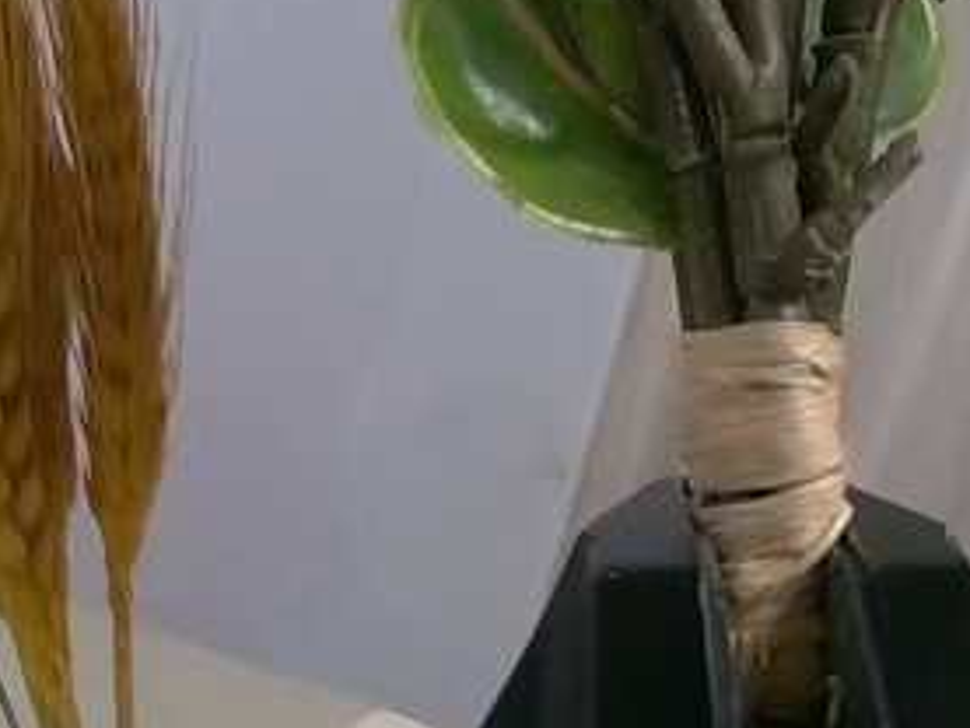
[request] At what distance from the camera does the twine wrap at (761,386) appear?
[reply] 8.8 cm
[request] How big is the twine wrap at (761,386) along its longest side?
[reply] 2.5 cm
